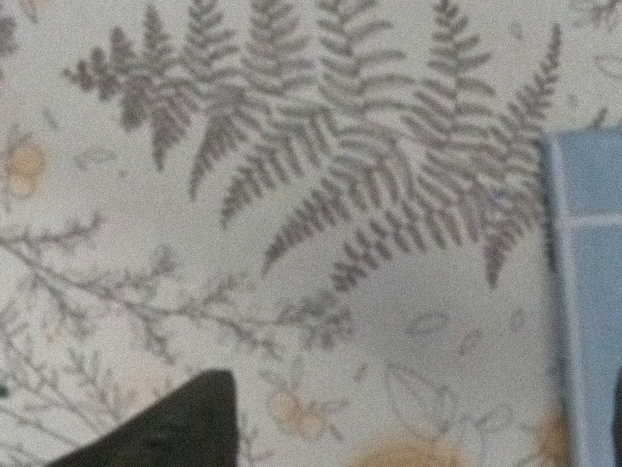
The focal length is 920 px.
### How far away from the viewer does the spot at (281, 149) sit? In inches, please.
10.7 inches

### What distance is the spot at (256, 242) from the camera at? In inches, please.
10.8 inches

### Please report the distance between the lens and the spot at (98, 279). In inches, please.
11.1 inches

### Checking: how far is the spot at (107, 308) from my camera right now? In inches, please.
11.1 inches

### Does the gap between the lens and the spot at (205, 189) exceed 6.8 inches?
yes

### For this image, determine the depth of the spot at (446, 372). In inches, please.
10.4 inches

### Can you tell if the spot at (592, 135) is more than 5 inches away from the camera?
yes

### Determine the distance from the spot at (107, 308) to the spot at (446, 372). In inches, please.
4.0 inches

